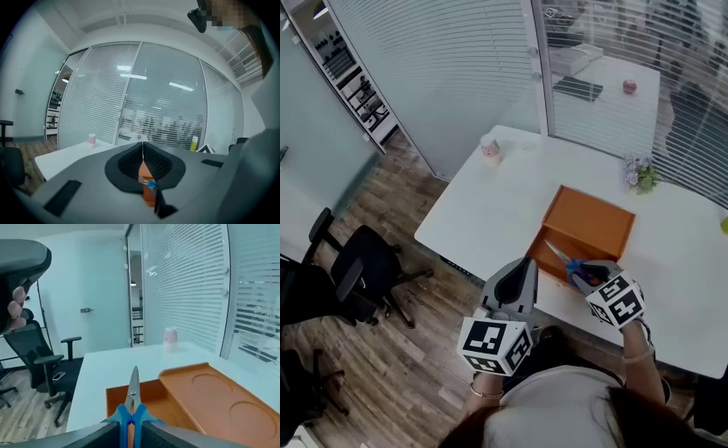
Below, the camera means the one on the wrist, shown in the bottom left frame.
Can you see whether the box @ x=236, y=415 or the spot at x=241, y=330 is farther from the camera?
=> the spot at x=241, y=330
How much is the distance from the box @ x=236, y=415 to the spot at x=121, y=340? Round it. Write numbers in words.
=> two hundred thirty-three centimetres
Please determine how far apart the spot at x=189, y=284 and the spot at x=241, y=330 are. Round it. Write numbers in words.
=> forty-one centimetres
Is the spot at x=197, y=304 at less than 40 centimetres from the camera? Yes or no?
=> no
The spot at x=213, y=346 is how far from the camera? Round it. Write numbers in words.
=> fifty-seven centimetres
